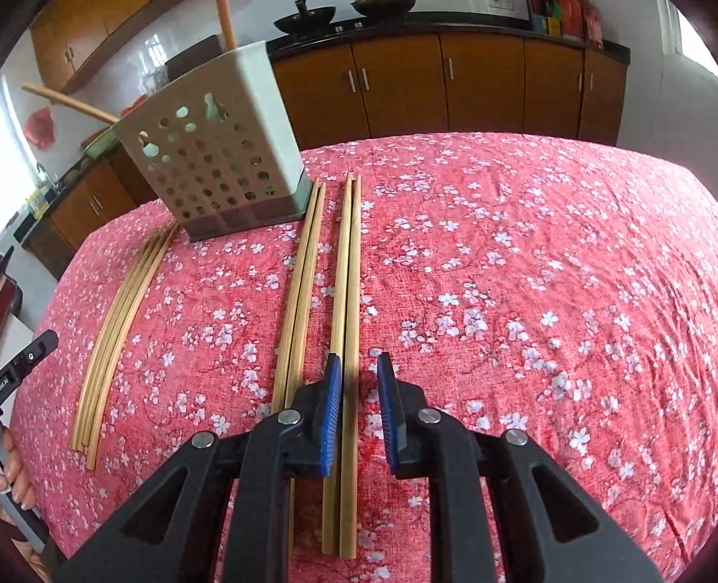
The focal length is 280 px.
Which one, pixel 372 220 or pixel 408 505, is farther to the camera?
pixel 372 220

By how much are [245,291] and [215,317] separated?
0.093 feet

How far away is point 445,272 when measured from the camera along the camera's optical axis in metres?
0.164

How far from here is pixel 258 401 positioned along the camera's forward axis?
0.135m

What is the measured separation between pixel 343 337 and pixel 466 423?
7.5cm

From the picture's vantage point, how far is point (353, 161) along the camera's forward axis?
26.8cm

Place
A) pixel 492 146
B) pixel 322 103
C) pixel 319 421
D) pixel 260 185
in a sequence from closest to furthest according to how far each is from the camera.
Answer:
pixel 319 421, pixel 260 185, pixel 492 146, pixel 322 103

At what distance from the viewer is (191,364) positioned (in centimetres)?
15.5

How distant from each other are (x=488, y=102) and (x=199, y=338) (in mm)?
1456

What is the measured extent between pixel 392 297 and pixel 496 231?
9.0 cm

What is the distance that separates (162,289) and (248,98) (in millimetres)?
175

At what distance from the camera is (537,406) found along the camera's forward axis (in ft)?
0.345

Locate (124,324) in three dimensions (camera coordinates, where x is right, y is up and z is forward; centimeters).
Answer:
(-20.9, -3.0, 18.8)

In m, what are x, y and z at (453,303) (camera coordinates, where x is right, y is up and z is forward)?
(0.051, -0.006, 0.149)

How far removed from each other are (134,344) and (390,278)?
21.1 centimetres

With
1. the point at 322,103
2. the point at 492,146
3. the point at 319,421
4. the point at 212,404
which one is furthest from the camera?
the point at 322,103

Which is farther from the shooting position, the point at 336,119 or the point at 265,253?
the point at 336,119

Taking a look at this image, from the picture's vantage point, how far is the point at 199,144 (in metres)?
0.162

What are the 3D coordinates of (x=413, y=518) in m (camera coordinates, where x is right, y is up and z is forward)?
(0.023, -0.094, 0.089)

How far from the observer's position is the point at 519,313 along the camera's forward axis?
136 mm

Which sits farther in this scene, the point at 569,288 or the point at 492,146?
the point at 492,146

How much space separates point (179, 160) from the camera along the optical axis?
6.75 inches

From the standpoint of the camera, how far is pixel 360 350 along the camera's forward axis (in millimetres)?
143
